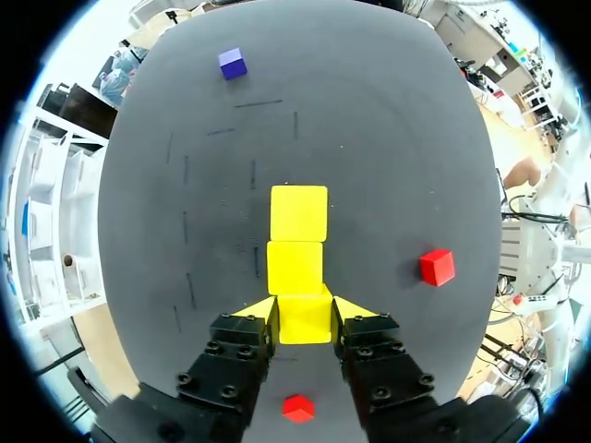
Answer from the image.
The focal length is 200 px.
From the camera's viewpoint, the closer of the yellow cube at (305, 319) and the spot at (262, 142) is the yellow cube at (305, 319).
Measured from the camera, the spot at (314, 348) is 191mm away.
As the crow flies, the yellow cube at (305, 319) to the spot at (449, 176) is 240mm.
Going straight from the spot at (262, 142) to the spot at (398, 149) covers 154mm.
